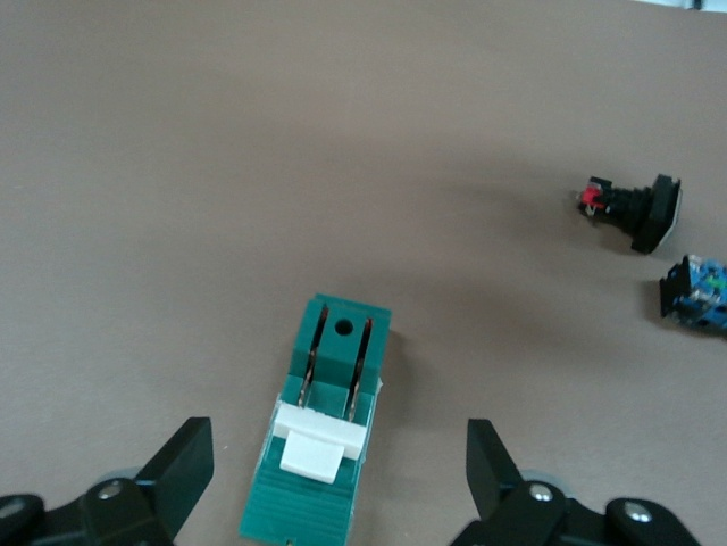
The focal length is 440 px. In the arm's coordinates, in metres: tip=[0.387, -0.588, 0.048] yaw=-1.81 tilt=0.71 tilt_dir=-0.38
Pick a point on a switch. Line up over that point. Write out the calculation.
Switch: at (324, 455)
Where the gripper would land: (337, 453)
Gap right in the picture ≈ -0.006 m
Gap up in the picture ≈ 0.000 m
Picture right, in the arm's axes = (cos(yaw), sin(yaw)) = (cos(-1.81), sin(-1.81)) = (-0.237, -0.972)
Picture up, in the arm's axes = (-sin(yaw), cos(yaw)) = (0.972, -0.237)
Move = gap right * picture right + gap up * picture up = -0.006 * (-0.237, -0.972) + 0.000 * (0.972, -0.237) = (0.001, 0.006) m
Target = tip + move = (0.387, -0.588) + (0.001, 0.006) = (0.388, -0.582) m
Length of the move = sqrt(0.001^2 + 0.006^2) = 0.006 m
Lined up to begin with (within 0.02 m)? 0.006 < 0.02, so yes
